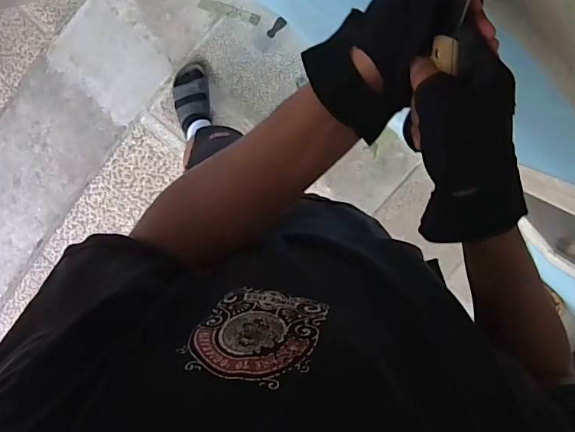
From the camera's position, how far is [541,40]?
0.33 metres

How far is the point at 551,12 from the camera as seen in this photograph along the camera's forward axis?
0.29 m

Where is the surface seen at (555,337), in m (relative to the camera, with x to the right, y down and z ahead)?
(0.232, 0.116, 0.359)

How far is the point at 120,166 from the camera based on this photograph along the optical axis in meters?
1.47

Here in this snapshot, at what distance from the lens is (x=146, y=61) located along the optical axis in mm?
1377

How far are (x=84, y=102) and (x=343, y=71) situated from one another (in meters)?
1.30

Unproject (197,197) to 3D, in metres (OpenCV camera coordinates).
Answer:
(-0.075, -0.015, 0.390)

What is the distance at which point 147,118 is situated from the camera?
1442 millimetres

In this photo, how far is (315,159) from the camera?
368mm

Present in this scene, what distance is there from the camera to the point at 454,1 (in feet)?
0.96

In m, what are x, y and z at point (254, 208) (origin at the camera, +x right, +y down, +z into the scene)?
(-0.027, -0.006, 0.384)

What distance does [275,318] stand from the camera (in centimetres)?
27.9

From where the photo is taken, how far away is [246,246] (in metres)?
0.40
